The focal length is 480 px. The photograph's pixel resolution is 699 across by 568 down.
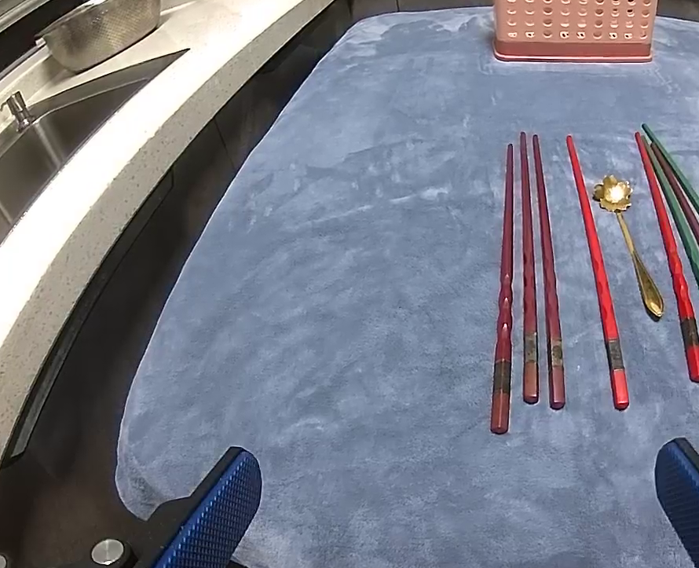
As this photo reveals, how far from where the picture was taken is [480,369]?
9.79 inches

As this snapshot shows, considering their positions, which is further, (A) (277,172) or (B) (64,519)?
(A) (277,172)

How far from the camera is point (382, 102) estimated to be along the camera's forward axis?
46.5 centimetres

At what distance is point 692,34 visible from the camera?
0.473 m

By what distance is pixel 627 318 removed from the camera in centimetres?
24.2

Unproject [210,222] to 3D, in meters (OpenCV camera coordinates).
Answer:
(-0.120, -0.052, 0.401)

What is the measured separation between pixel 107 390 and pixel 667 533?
0.401m

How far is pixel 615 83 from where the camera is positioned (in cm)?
41.0

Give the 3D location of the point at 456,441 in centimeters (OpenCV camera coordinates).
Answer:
(5.2, 7.9, 22.7)

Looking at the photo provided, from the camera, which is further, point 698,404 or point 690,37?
point 690,37

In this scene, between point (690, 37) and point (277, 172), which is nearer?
point (277, 172)

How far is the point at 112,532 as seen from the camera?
35.4 centimetres

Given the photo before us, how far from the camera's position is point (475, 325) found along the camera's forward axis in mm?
268

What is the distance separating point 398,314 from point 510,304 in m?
0.066

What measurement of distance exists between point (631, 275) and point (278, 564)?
0.265 meters

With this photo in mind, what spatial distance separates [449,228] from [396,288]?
61 millimetres

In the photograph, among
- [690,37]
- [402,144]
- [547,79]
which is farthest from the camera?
[690,37]

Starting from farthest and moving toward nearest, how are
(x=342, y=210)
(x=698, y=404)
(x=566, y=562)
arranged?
(x=342, y=210) → (x=698, y=404) → (x=566, y=562)

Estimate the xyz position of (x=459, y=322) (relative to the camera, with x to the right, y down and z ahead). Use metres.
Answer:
(0.063, 0.022, 0.273)

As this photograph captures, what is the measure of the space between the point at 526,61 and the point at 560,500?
45.8 centimetres

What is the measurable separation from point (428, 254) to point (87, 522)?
1.147 feet

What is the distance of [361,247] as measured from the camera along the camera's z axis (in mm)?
332

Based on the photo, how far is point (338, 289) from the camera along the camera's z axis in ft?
1.025
